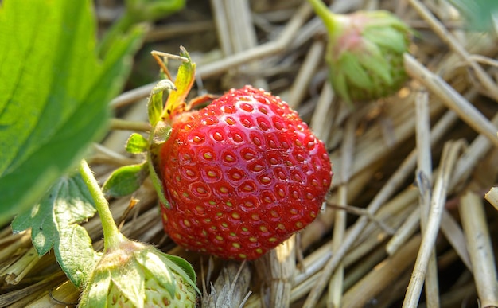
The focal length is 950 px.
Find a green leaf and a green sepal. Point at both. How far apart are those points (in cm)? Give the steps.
Green leaf: at (63, 227), depth ≈ 17.5 cm
Green sepal: at (180, 84), depth ≈ 17.9 cm
Gap in the image plane ≈ 3.4 cm
Depth gap = 17.9 - 17.5 = 0.4 cm
Distance = sqrt(gap in the image plane^2 + depth gap^2) = sqrt(3.4^2 + 0.4^2) = 3.4 cm
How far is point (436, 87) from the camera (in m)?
0.209
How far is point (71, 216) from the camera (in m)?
0.178
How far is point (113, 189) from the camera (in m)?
0.182
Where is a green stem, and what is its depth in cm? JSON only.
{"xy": [101, 208], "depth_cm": 17.0}
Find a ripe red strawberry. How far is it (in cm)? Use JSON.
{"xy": [241, 175], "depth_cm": 16.9}
